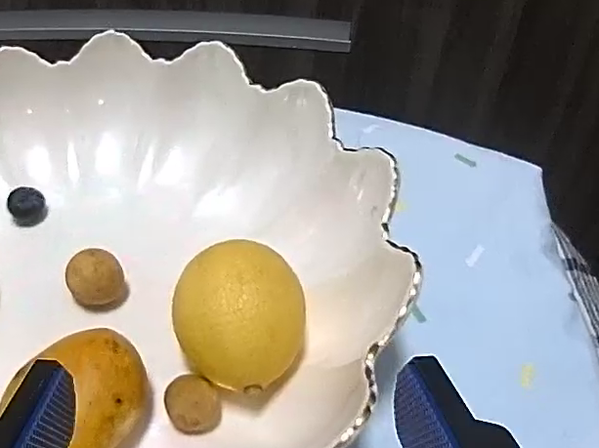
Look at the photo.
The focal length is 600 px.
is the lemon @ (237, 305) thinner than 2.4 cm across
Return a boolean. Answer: false
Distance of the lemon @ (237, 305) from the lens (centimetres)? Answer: 22.1 cm, roughly.
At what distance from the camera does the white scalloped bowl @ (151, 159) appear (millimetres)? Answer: Approximately 333 mm.
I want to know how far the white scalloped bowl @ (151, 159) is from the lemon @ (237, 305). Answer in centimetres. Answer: Best guess: 13.7 cm.
